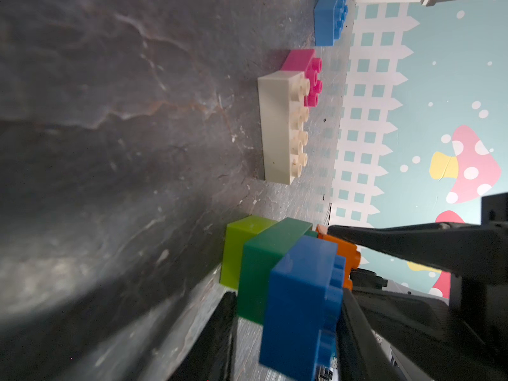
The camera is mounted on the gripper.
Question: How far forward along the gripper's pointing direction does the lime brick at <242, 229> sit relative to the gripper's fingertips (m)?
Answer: Approx. 0.028 metres.

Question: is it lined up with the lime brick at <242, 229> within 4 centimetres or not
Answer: Yes.

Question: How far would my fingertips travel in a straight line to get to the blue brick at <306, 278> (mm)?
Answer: Approx. 22 millimetres.

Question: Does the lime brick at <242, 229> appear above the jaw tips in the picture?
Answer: Yes.

